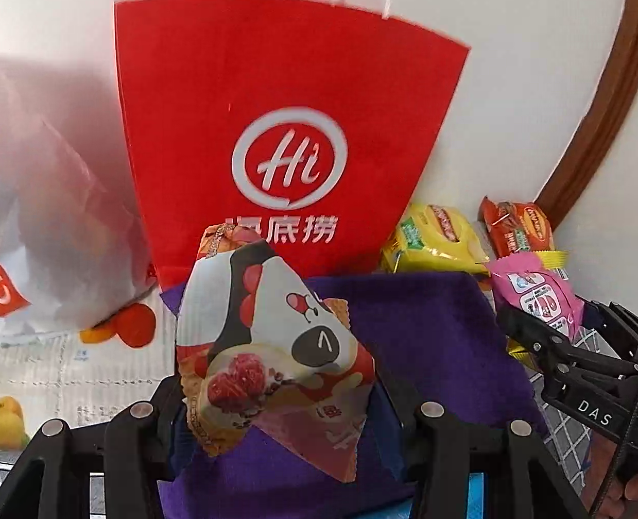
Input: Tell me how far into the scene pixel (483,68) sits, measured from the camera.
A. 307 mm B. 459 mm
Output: A.
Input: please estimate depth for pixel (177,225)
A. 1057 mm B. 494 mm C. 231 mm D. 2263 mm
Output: C.
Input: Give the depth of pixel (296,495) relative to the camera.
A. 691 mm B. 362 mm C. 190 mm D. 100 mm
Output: C.
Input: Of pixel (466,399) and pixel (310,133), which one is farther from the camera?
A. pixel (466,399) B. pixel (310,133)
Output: A.
